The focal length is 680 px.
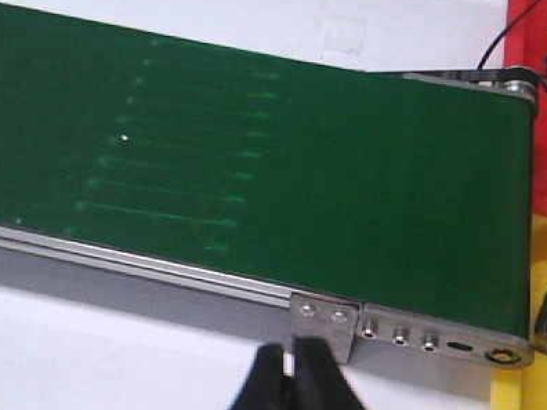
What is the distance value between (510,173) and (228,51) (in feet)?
0.57

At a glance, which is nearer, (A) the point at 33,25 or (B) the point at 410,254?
(B) the point at 410,254

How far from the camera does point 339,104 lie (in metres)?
0.38

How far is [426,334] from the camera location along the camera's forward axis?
31.3 cm

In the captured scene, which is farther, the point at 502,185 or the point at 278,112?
the point at 278,112

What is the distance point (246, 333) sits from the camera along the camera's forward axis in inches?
14.99

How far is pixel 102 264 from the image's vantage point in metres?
0.34

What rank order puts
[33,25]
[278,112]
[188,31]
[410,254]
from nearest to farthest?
1. [410,254]
2. [278,112]
3. [33,25]
4. [188,31]

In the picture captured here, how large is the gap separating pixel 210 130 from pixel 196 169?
0.03 metres

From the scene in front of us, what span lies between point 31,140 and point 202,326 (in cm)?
13.6

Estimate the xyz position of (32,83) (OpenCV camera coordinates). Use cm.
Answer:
(-13.5, -6.8, 38.6)

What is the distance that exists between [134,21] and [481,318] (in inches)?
13.76

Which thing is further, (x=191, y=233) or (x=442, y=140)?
(x=442, y=140)

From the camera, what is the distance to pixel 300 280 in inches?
12.63

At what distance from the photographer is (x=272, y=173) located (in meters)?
0.35

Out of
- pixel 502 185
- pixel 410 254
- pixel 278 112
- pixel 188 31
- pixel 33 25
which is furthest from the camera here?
pixel 188 31

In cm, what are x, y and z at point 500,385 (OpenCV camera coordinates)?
(11.5, 9.2, 34.4)

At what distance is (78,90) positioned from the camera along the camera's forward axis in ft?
1.26

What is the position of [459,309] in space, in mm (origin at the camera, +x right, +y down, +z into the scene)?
(86, 48, 313)

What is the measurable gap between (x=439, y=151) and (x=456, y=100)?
0.127 ft

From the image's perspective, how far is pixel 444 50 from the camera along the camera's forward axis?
19.98 inches

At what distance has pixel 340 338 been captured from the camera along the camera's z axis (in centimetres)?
34.0

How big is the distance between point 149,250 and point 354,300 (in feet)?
0.33
